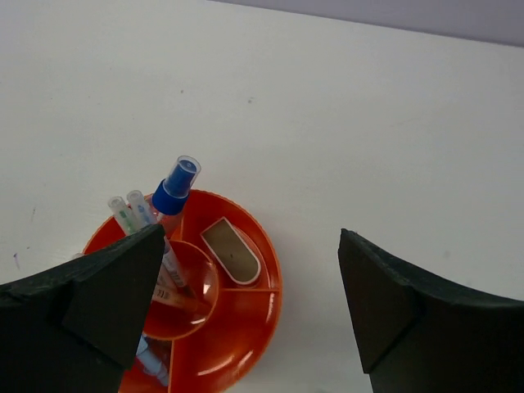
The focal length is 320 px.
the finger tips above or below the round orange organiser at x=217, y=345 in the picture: above
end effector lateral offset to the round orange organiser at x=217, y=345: left by 3 cm
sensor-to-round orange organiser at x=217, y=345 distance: 24 cm
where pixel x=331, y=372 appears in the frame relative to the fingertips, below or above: below
